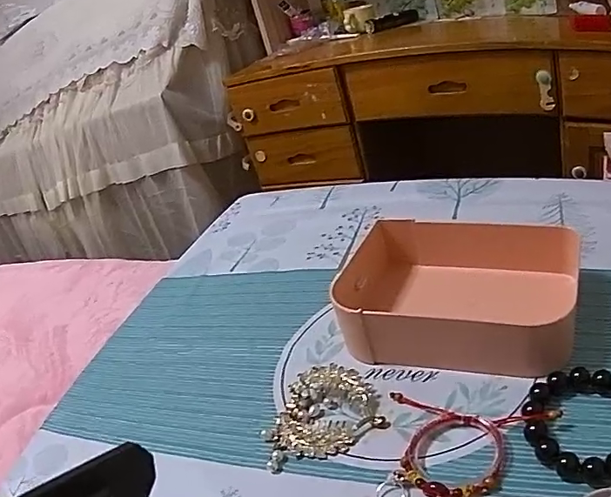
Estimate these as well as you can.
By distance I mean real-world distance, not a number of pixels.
Input: distance from the point at (204,359) to the point at (268,298)?
Output: 3.5 in
Input: From this vantage point, how far off is the point at (268,298)?
Output: 19.9 in
Input: What's the camera's distance to the point at (514,378)?
Output: 13.0 in
Input: Which one is more distant from the lens: the point at (204,359) or the point at (309,97)?
Output: the point at (309,97)
Input: camera distance: the point at (573,394) less than the point at (211,137)?
Output: yes
Input: How far is the point at (573,394) from the point at (309,97)?
Output: 44.8 in
Input: I'd like the distance from the camera to the point at (535,6).
Output: 55.2 in
